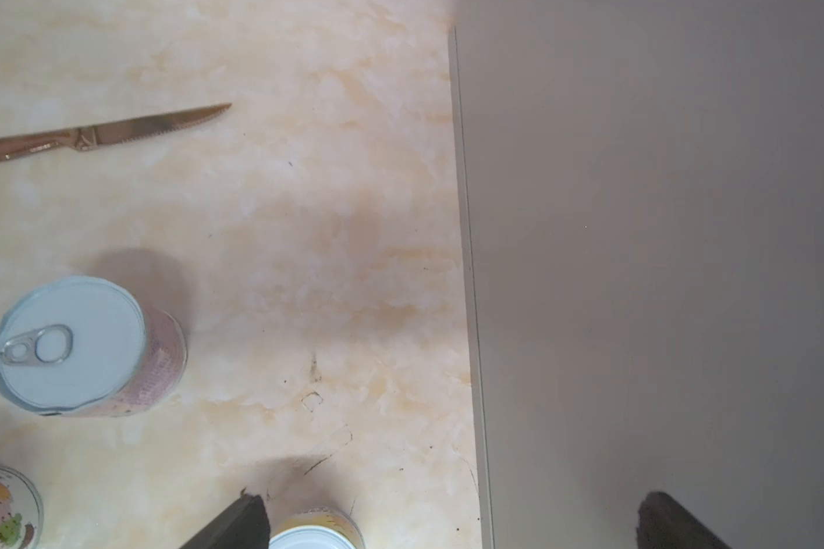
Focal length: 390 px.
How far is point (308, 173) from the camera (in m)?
0.349
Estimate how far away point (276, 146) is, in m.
0.349
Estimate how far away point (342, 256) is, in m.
0.336
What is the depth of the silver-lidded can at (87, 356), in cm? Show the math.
Physical span: about 7.5 cm
Endpoints: (87, 277), (87, 415)
Span in pixels = 415 - 277 = 138 px
Distance = focal length * physical span / span in pixels = 390 * 7.5 / 138 = 21.2 cm
